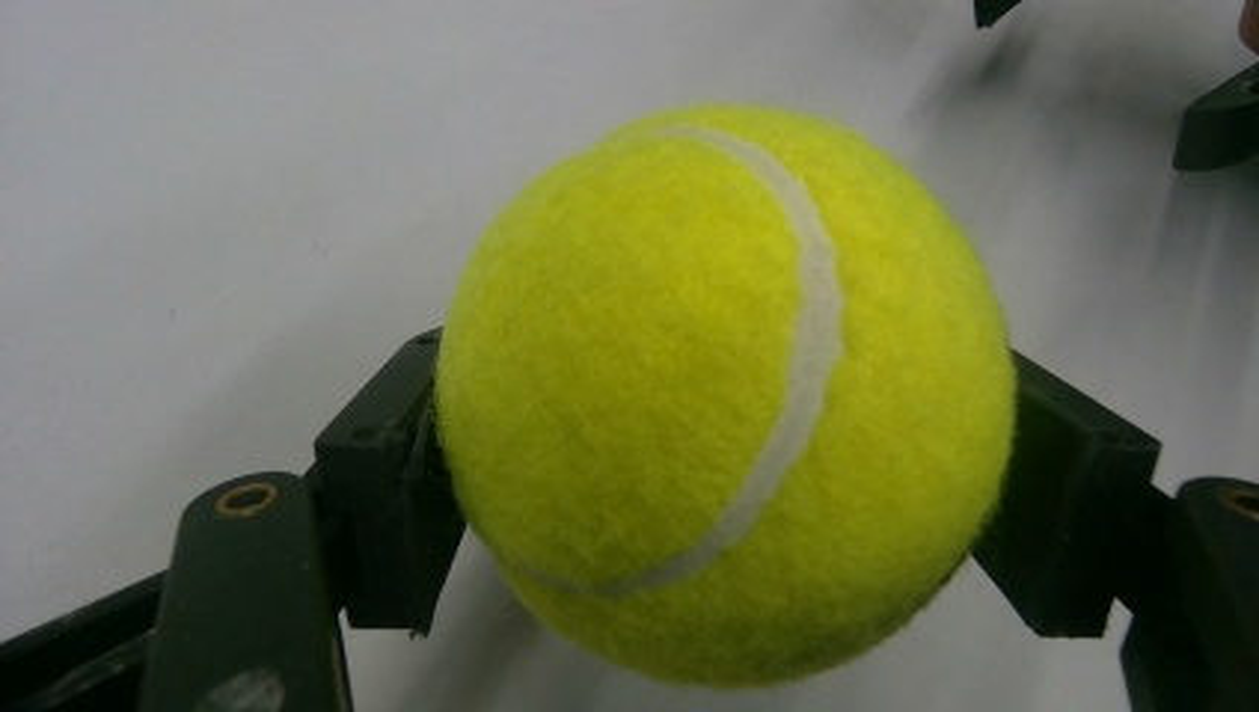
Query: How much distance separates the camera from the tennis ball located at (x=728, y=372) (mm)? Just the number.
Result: 43
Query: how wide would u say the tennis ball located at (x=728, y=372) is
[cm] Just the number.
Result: 4.6
